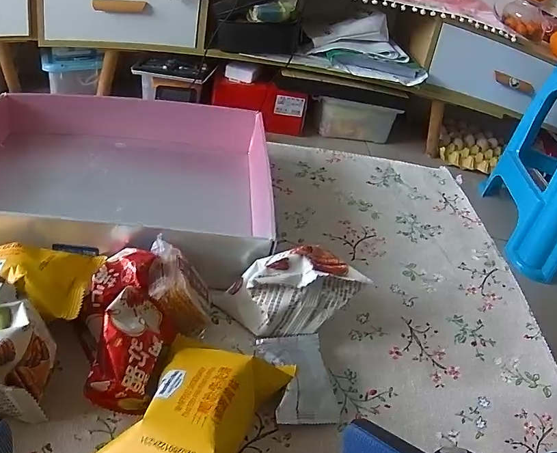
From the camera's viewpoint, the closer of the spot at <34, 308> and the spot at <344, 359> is the spot at <34, 308>.
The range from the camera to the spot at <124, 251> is 29.4cm.
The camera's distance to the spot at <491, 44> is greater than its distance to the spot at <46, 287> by 86.4cm.
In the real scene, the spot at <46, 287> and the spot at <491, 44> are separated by 119.3cm, point to point.
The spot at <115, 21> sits 105.2cm from the camera.
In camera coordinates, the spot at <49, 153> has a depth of 42.7cm.
